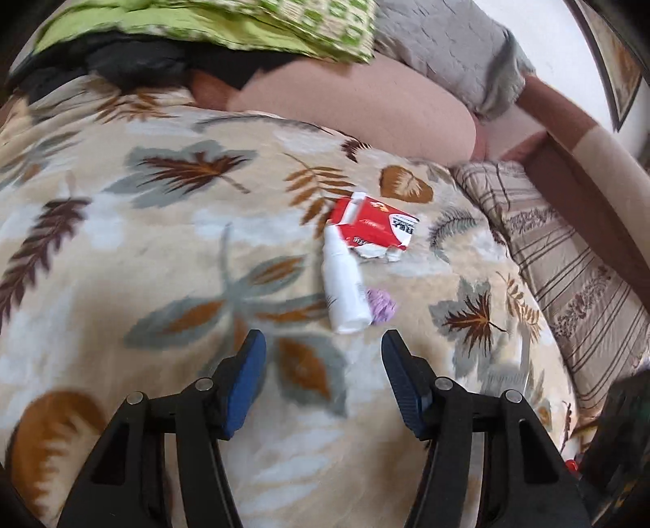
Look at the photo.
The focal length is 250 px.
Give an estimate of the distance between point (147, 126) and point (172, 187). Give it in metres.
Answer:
about 0.154 metres
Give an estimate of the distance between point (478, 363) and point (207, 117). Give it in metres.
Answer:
about 0.488 metres
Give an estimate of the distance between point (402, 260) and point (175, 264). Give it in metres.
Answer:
about 0.221 metres
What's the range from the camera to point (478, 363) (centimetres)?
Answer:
about 22.3 centimetres
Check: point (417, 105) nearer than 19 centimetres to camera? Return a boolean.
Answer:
false
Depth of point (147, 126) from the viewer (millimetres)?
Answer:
about 231 millimetres
